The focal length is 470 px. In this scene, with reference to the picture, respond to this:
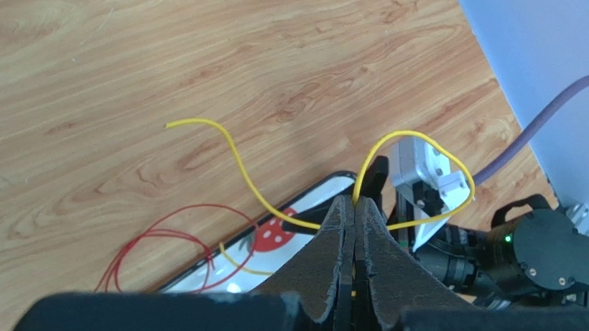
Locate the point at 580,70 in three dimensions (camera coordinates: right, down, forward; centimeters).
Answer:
(46.6, -15.4, 69.9)

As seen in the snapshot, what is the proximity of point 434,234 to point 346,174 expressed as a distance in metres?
0.227

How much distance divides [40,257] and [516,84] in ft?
2.417

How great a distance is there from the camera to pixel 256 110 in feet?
1.842

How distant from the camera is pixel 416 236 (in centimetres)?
33.4

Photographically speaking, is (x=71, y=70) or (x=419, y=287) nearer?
(x=419, y=287)

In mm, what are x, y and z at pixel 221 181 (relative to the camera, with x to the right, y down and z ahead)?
(-78, 17, 527)

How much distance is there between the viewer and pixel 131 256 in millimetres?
474

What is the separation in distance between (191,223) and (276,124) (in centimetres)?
15.3

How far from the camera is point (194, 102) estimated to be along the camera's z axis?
0.530m

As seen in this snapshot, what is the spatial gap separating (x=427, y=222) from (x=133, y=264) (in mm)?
293

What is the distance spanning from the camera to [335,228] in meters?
0.111

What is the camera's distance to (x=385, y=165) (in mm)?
383

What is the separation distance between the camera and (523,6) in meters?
0.729

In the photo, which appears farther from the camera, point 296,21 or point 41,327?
point 296,21

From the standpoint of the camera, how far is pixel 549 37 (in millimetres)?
717

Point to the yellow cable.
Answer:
[232,154]

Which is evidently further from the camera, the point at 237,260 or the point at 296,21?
the point at 296,21
